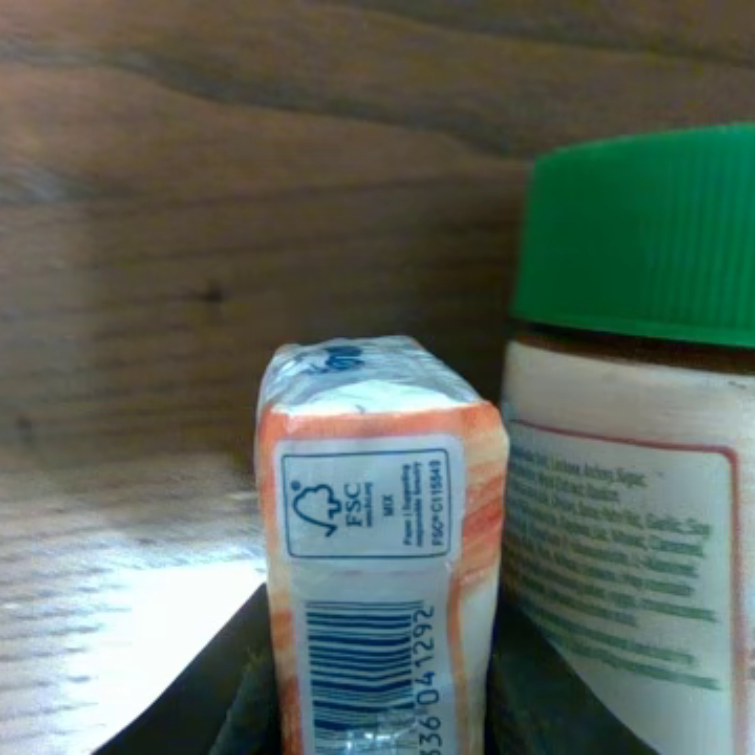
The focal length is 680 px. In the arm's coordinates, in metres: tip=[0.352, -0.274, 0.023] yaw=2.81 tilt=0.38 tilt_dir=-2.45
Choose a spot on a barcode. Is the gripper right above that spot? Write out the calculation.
Barcode: pixel (359, 636)
Where the gripper would land: (366, 618)
Gap right in the image ≈ -0.006 m
Gap up in the image ≈ 0.012 m (measured parallel to the ground, though from here the point appears below the landing spot)
Image right, in the arm's axes = (cos(yaw), sin(yaw)) = (cos(2.81), sin(2.81)) = (-0.946, 0.326)
Image up, in the arm's axes = (-sin(yaw), cos(yaw)) = (-0.326, -0.946)
Move = gap right × image right + gap up × image up = -0.006 × (-0.946, 0.326) + 0.012 × (-0.326, -0.946) = (0.002, -0.013) m
New position = tip + move = (0.352, -0.274) + (0.002, -0.013) = (0.354, -0.287) m
Distance to move = √(0.002² + (-0.013)²) = 0.013 m
Lined up (within 0.02 m)? 0.013 < 0.02, so yes
